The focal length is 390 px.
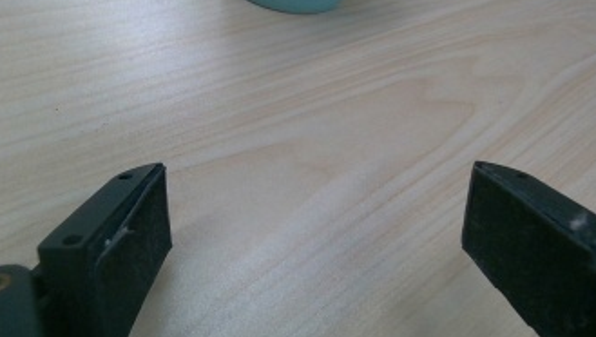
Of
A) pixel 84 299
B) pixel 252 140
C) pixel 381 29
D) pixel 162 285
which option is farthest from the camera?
pixel 381 29

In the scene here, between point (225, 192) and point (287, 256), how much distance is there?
2.8cm

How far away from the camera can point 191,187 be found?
0.123 m

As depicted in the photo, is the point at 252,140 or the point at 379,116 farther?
the point at 379,116

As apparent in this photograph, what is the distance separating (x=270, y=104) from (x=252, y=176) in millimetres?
35

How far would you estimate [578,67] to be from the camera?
21.3cm

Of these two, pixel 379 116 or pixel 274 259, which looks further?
pixel 379 116

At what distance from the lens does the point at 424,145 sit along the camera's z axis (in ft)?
0.511

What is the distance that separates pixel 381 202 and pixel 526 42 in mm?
150

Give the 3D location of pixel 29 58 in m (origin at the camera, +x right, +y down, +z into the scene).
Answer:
(-0.100, -0.041, 0.139)

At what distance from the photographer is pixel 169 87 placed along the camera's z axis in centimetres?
14.5

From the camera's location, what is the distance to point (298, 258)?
11.8 cm

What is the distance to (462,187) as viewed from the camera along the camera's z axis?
14.7 centimetres

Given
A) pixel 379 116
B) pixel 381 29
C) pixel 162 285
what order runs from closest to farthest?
pixel 162 285
pixel 379 116
pixel 381 29

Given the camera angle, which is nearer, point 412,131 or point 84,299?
point 84,299

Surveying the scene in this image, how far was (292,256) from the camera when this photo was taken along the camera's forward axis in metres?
0.118

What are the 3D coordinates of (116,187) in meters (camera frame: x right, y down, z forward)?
(-0.038, 0.004, 0.080)

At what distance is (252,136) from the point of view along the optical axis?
0.140 metres

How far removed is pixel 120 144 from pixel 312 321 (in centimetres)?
8.2

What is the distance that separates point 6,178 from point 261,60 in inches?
3.99

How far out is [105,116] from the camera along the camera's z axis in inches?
5.19

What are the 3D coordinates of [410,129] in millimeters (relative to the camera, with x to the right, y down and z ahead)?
(45, -16, 159)

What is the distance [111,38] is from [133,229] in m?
0.111
